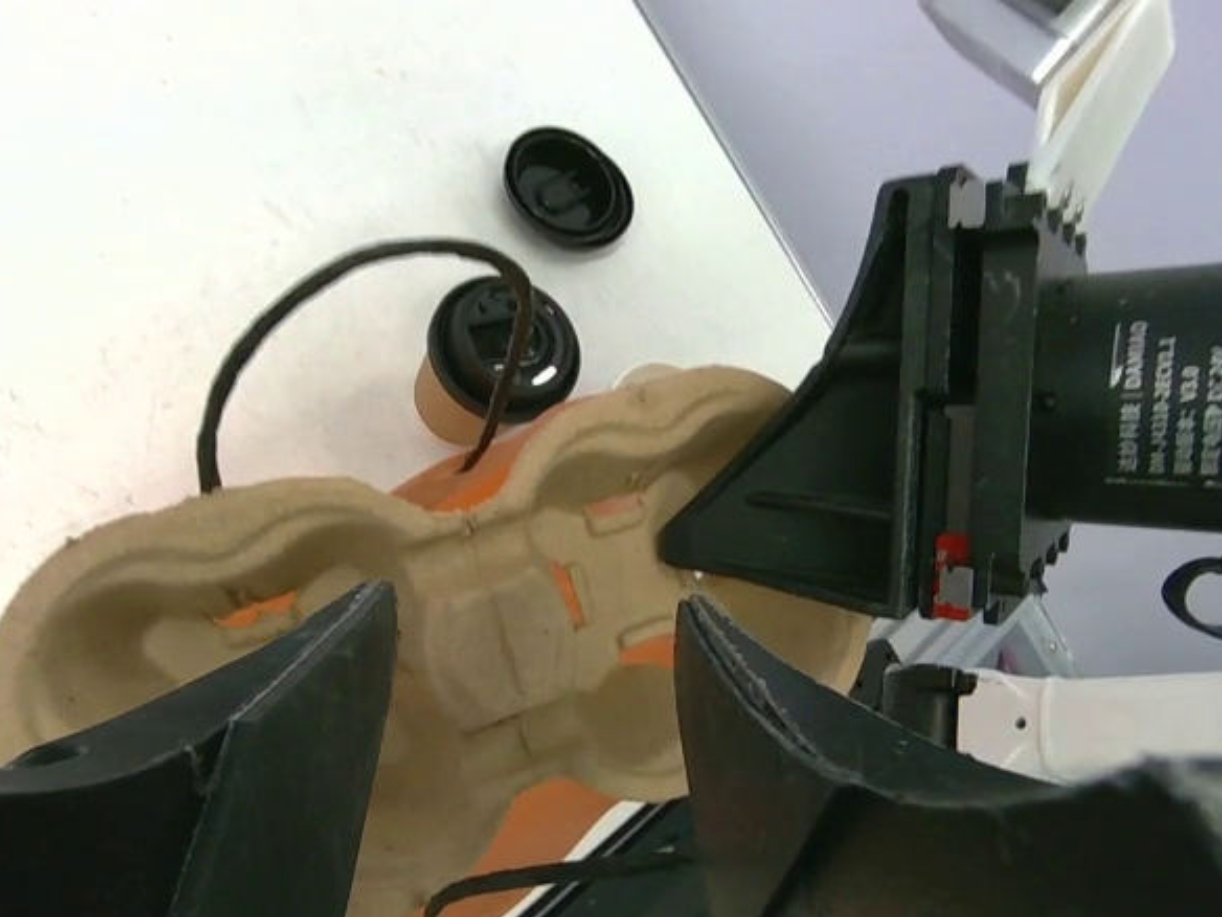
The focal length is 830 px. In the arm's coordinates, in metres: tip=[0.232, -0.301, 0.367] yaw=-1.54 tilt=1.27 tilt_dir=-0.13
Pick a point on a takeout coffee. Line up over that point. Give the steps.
Takeout coffee: pixel (494, 352)
Where the gripper would land: (436, 653)
Offset right in the picture ~ 0.078 m
Offset up in the picture ~ 0.197 m
Picture right, in the arm's axes = (cos(yaw), sin(yaw)) = (cos(-1.54), sin(-1.54)) = (0.031, -1.000)
Picture up, in the arm's axes = (-sin(yaw), cos(yaw)) = (1.000, 0.031)
Move = offset right * picture right + offset up * picture up = 0.078 * (0.031, -1.000) + 0.197 * (1.000, 0.031) = (0.199, -0.072) m
Goal = tip + move = (0.232, -0.301) + (0.199, -0.072) = (0.431, -0.373) m
Distance to move = sqrt(0.199**2 + (-0.072)**2) = 0.212 m
Lined up to begin with (within 0.02 m)? 0.212 >= 0.02, so no
